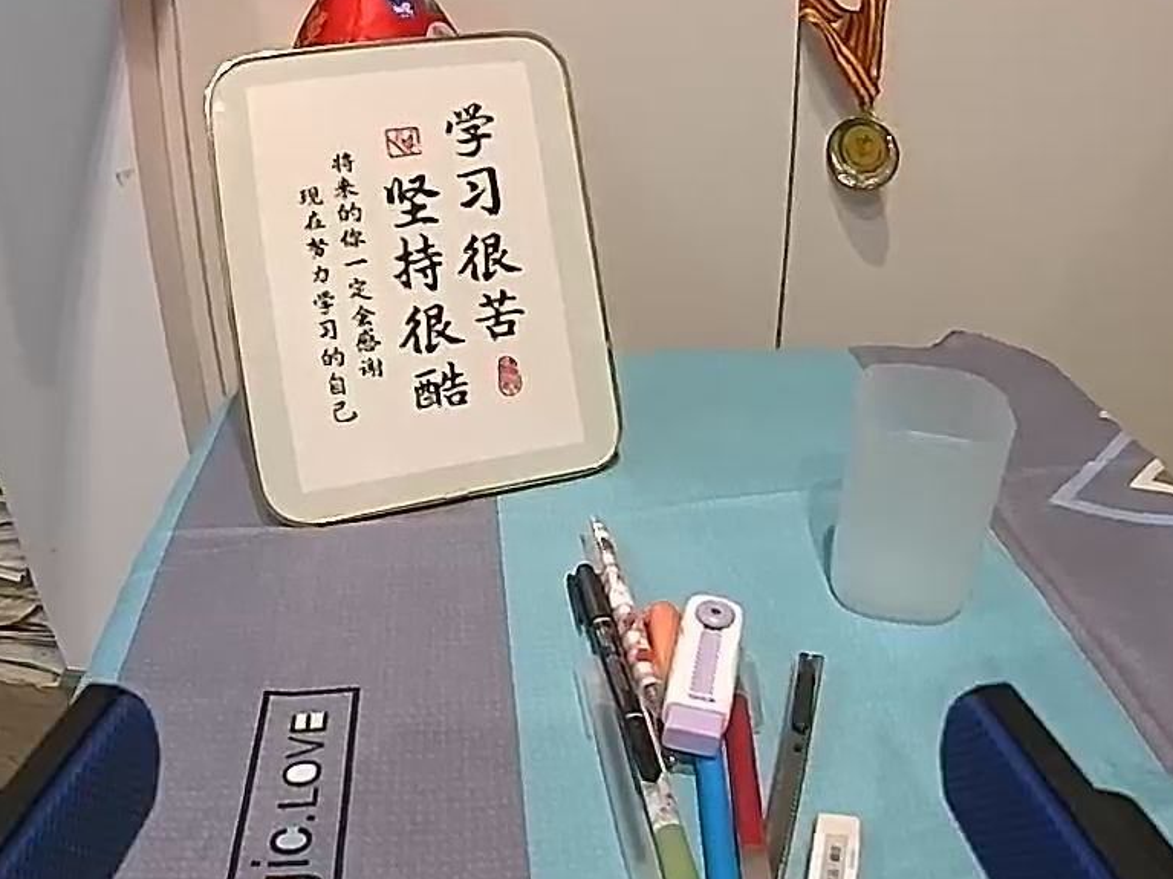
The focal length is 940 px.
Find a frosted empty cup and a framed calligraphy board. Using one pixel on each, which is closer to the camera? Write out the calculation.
Frosted empty cup: at (921, 494), depth ~ 36.3 cm
Framed calligraphy board: at (413, 288), depth ~ 46.7 cm
Comparison: 36.3 < 46.7
Closer: frosted empty cup
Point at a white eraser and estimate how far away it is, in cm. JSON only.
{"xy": [831, 875], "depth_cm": 26.7}
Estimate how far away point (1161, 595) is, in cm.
39.4
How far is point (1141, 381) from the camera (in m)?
0.86
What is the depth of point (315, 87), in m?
0.45
